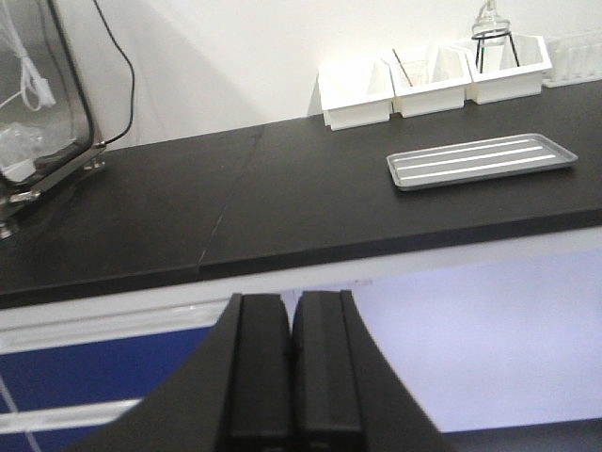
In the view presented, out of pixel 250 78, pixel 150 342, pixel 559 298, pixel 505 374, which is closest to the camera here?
pixel 150 342

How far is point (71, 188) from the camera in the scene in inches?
40.33

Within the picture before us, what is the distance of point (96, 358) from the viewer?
2.199 feet

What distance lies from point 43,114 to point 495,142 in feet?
3.039

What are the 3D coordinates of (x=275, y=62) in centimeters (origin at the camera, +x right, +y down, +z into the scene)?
(-4.3, -36.8, 119.3)

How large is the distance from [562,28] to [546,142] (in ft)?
1.976

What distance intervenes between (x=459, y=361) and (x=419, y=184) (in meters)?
0.585

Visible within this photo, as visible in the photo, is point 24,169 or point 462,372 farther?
point 462,372

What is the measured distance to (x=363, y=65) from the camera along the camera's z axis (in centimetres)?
117.3

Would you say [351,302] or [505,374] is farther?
[505,374]

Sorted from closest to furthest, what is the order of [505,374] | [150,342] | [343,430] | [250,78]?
1. [343,430]
2. [150,342]
3. [505,374]
4. [250,78]

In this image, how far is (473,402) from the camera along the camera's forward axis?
3.588ft

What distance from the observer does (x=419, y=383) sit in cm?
108.1

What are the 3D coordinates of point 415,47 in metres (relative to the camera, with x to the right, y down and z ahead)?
(0.305, -0.393, 1.158)

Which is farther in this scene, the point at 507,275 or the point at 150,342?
the point at 507,275

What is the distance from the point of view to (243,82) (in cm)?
121.6

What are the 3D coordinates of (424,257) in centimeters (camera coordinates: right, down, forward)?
(15.8, 6.1, 55.6)

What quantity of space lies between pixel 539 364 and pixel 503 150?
590 mm

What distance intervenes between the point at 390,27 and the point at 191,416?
1.199 m

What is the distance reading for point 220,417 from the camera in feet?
0.233

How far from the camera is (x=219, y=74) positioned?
121.3 cm

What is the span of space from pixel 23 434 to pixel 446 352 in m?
0.829

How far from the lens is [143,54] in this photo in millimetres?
1206
